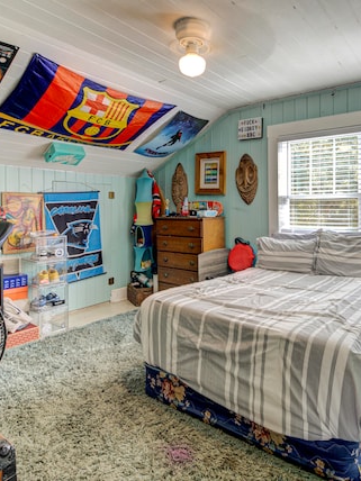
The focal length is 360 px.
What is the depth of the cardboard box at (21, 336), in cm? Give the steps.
Endpoints: (6, 340), (39, 330)
Real size ~ 31.0 cm
Size in pixels = sqrt((39 - 6)**2 + (340 - 330)**2) = 34 px
Distance from the camera = focal length * real size / size in pixels = 360 * 31.0 / 34 = 328.2 cm
